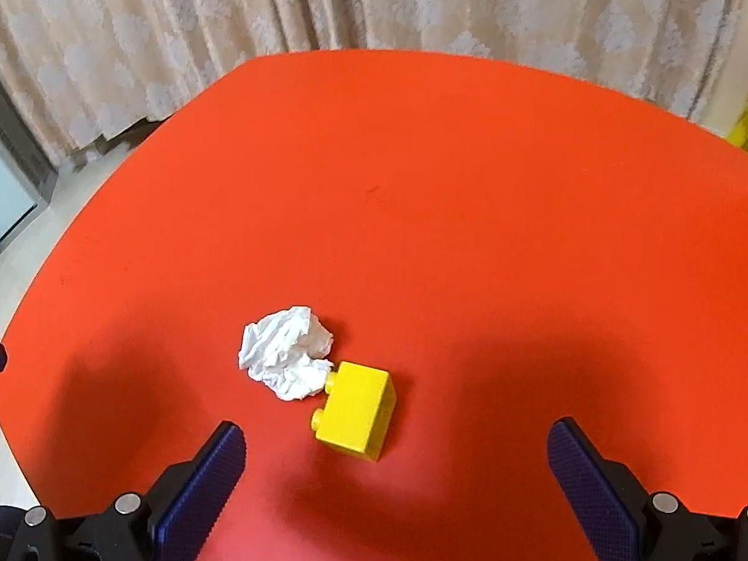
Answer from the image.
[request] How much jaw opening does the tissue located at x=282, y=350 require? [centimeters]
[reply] 3.9 cm
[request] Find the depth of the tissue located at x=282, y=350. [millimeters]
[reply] 148 mm
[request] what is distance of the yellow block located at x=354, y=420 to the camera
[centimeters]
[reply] 13.2 cm
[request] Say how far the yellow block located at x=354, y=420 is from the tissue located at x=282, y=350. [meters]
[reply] 0.042 m
